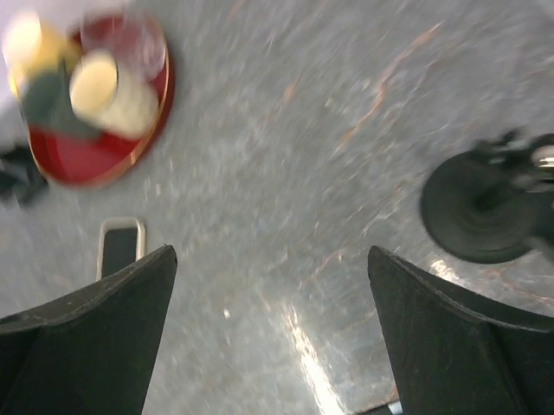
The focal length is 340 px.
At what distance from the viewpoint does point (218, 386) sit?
0.406 metres

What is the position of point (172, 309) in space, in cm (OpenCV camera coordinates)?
(-13.6, 13.4, 44.7)

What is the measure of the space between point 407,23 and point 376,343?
14.27 inches

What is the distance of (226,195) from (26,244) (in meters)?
0.394

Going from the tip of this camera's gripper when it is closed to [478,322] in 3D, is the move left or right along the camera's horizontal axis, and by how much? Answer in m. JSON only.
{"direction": "right", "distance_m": 0.044}

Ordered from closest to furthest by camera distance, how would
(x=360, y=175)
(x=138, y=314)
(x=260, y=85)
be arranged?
(x=138, y=314)
(x=360, y=175)
(x=260, y=85)

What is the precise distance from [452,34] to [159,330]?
0.417 m

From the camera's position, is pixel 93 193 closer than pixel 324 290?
No

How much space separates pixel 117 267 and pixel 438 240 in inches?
16.39

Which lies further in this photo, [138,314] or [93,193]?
[93,193]

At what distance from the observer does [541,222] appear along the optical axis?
30.3cm

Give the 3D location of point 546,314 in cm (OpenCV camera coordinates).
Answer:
(24.4, 9.6, 30.2)

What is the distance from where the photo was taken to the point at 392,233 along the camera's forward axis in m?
0.361

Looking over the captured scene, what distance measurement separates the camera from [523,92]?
33.7 centimetres

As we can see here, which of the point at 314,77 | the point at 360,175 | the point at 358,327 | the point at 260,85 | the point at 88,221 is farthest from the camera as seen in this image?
the point at 88,221

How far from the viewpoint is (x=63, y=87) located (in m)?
0.463

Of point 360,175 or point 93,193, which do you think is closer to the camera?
point 360,175

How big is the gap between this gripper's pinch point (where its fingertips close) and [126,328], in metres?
0.066

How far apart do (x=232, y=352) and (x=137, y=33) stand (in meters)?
0.456

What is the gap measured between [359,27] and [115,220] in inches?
16.98

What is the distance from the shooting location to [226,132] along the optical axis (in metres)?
0.459

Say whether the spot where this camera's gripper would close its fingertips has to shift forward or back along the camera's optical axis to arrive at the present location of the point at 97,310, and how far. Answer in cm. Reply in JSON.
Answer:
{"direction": "back", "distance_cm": 6.4}

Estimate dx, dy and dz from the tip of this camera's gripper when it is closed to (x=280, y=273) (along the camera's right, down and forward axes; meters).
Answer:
(0.008, 0.056, 0.251)

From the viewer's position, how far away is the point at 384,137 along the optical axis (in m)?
0.380

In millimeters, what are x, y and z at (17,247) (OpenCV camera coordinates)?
(-448, 69, 581)

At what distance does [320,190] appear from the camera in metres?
0.398

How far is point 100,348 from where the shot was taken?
8.6 centimetres
